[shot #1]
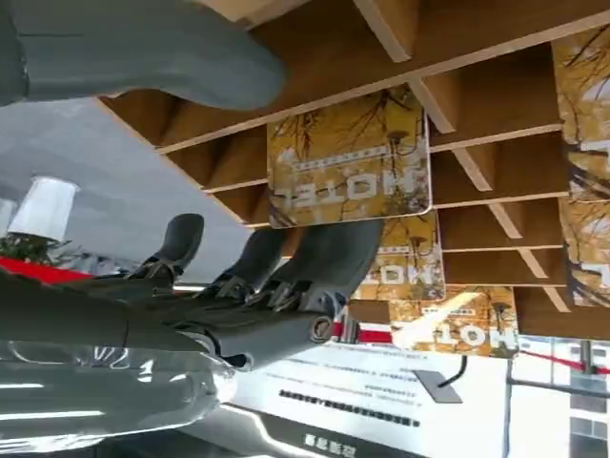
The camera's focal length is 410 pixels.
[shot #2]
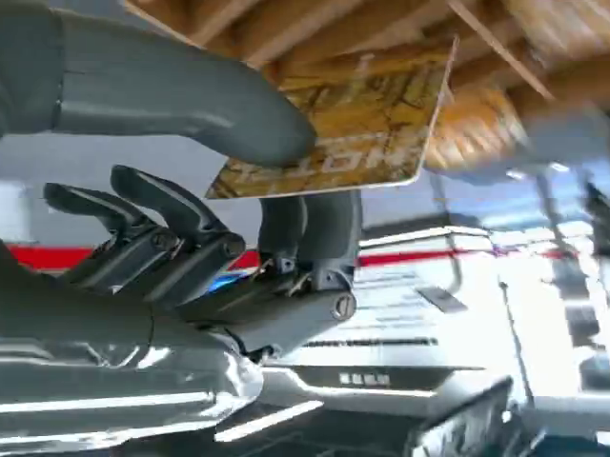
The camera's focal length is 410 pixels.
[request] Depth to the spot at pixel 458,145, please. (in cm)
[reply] About 18.4 cm.
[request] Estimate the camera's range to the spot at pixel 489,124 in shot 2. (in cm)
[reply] About 17.8 cm.
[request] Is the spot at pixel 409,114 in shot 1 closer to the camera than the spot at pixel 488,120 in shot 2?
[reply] Yes.
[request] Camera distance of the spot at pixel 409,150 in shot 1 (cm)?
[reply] About 10.5 cm.
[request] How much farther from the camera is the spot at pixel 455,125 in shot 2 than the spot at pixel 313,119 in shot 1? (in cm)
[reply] 6.2 cm.
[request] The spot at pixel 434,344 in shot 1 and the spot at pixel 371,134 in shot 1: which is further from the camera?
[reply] The spot at pixel 434,344 in shot 1.
